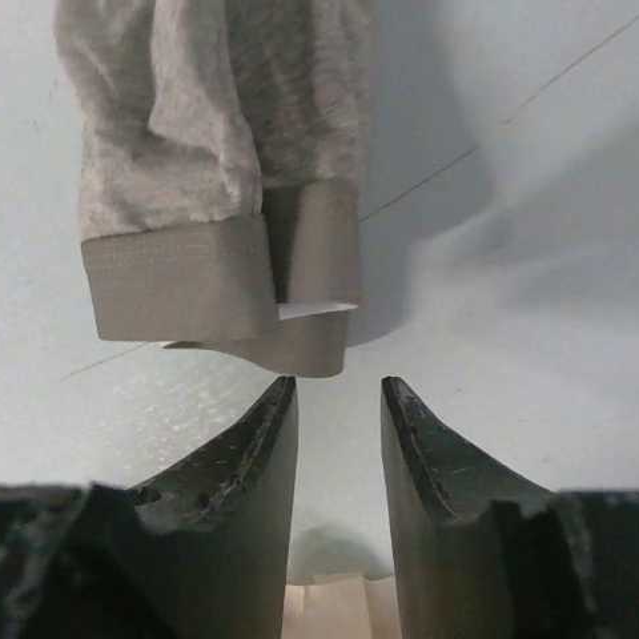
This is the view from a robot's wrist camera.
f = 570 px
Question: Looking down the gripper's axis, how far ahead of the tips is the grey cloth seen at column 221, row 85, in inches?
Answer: 1.8in

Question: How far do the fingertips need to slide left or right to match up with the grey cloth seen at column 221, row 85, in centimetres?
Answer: left: 2.8cm

